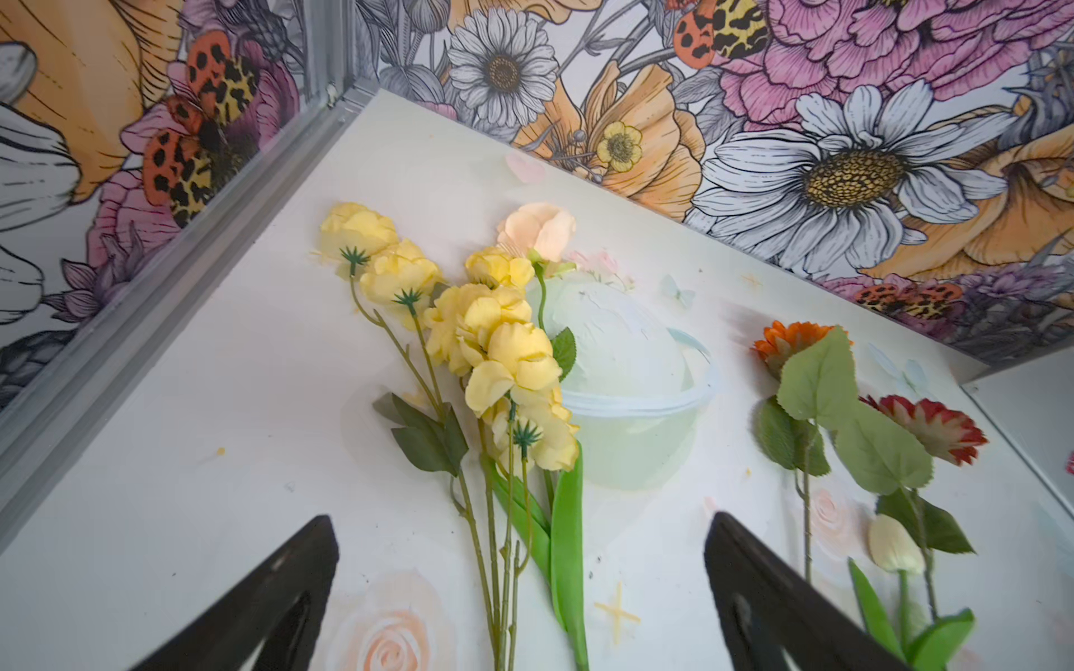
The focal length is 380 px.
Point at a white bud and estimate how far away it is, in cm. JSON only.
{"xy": [893, 548], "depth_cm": 31.8}
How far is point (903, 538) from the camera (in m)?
0.321
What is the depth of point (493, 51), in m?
0.425
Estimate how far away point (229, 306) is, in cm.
25.4
